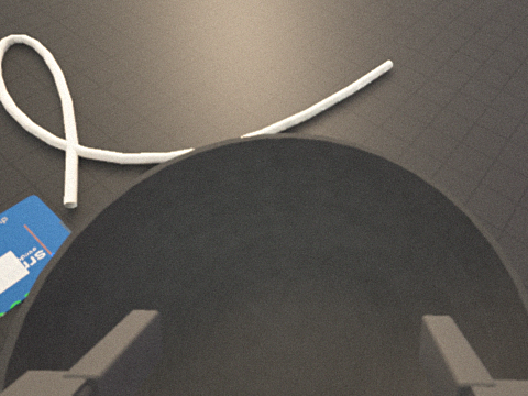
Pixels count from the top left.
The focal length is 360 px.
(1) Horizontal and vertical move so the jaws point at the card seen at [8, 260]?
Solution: 5.7 inches to the left / 0.0 inches up
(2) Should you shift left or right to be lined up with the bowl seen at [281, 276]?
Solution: Left
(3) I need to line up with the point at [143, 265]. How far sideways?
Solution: 2.7 inches to the left
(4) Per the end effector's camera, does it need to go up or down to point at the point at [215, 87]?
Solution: Up
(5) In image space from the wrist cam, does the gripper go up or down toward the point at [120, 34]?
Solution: Up
